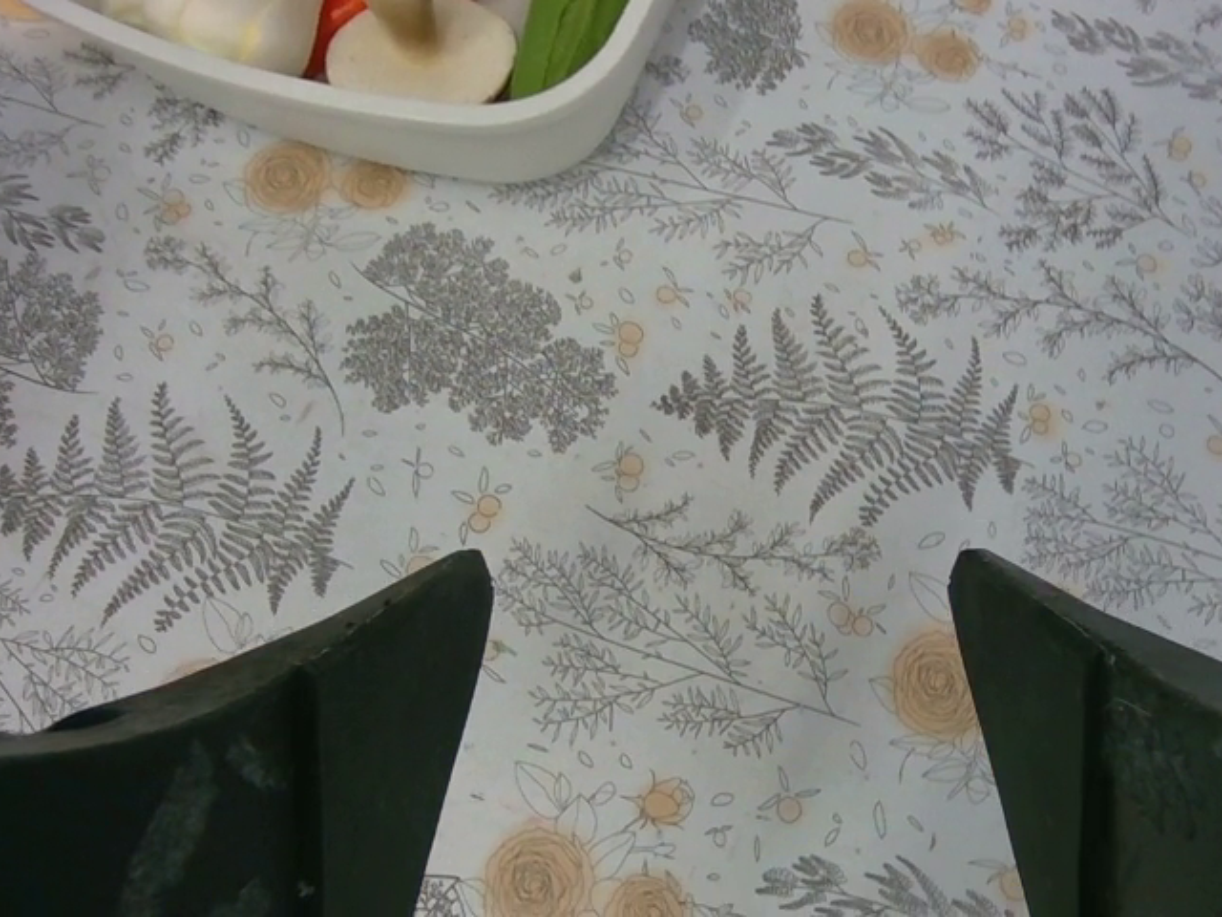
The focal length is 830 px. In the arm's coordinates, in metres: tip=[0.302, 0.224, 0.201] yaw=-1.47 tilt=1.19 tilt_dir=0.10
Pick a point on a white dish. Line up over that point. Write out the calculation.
White dish: at (510, 142)
Spot straight below the gripper: (725, 660)
Offset right in the image: about -0.084 m
Offset up in the image: about 0.194 m
Image right, in the arm's axes = (cos(yaw), sin(yaw)) = (cos(-1.47), sin(-1.47)) = (0.101, -0.995)
Image up, in the arm's axes = (-sin(yaw), cos(yaw)) = (0.995, 0.101)
Move = offset right * image right + offset up * image up = -0.084 * (0.101, -0.995) + 0.194 * (0.995, 0.101) = (0.185, 0.103) m
Goal = tip + move = (0.302, 0.224) + (0.185, 0.103) = (0.487, 0.327) m
Length of the move = sqrt(0.185^2 + 0.103^2) = 0.212 m
Lined up before the move (within 0.02 m)? 0.212 >= 0.02, so no
